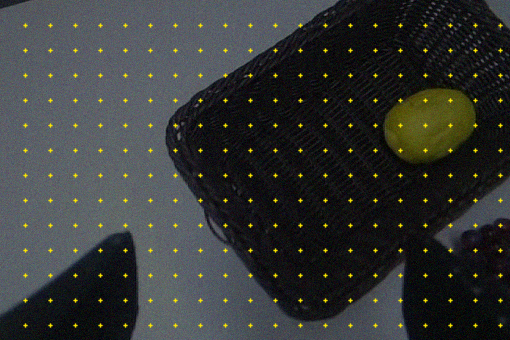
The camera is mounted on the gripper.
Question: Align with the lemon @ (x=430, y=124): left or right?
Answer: right

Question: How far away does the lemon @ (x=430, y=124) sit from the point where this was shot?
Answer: 46.3 cm

